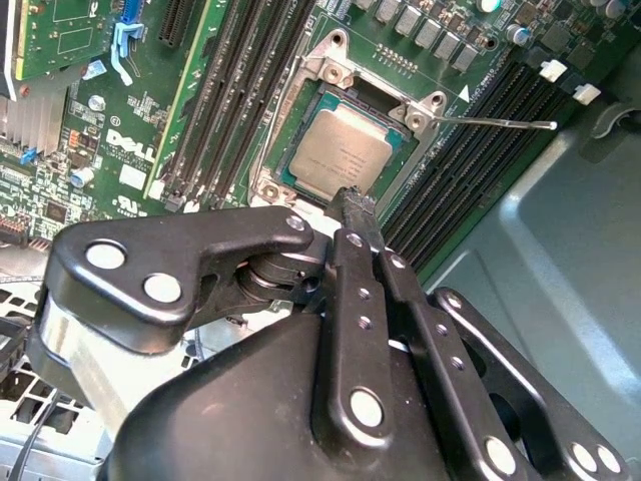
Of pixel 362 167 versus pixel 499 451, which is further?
pixel 362 167

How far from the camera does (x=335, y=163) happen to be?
20.3 cm

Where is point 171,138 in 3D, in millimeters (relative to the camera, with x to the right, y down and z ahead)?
(-69, -46, 184)

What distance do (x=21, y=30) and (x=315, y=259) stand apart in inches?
4.36

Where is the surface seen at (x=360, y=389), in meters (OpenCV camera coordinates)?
(0.007, 0.025, 0.065)

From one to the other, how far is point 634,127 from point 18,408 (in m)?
0.35

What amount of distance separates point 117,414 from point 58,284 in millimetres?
24

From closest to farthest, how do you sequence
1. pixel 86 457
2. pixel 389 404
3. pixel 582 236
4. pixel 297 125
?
pixel 389 404, pixel 582 236, pixel 297 125, pixel 86 457

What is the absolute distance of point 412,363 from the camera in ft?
0.29

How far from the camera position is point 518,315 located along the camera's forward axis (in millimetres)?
176

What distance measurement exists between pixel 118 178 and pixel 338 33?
14.2cm

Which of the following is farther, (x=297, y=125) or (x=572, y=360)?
(x=297, y=125)

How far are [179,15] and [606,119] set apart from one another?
192 mm

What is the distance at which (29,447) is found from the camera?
0.725ft

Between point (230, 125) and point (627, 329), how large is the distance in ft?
0.61

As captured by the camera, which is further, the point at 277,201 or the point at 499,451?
the point at 277,201

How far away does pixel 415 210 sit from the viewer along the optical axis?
22.5 cm

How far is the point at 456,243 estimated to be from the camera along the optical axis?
0.776 feet

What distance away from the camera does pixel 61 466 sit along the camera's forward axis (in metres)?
0.24

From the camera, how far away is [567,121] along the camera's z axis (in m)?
0.20

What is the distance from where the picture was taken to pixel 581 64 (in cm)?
17.7

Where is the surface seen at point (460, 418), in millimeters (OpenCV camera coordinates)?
(25, 32, 70)

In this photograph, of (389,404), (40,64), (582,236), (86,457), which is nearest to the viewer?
(389,404)
